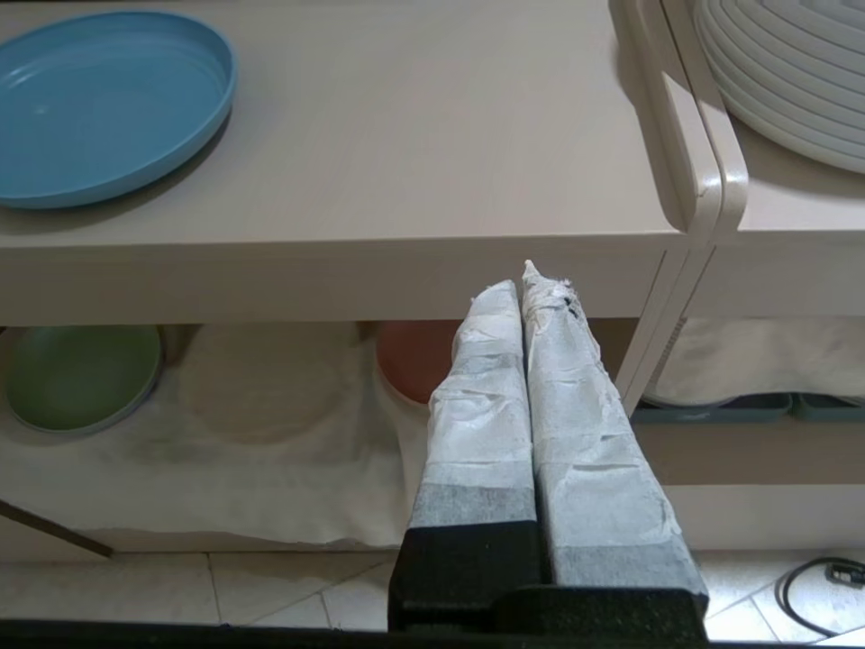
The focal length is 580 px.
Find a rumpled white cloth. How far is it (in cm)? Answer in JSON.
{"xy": [191, 478], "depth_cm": 72.9}
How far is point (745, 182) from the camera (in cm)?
32.1
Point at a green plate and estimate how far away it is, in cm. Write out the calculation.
Position in the image: (78, 375)
Edges: (4, 380), (158, 380)
Apparent size = 158 - 4 = 154 px
True size: about 20.1 cm
Depth = focal length * true size / apparent size = 580 * 20.1 / 154 = 75.7 cm
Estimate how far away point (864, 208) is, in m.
0.342
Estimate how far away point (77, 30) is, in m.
0.418
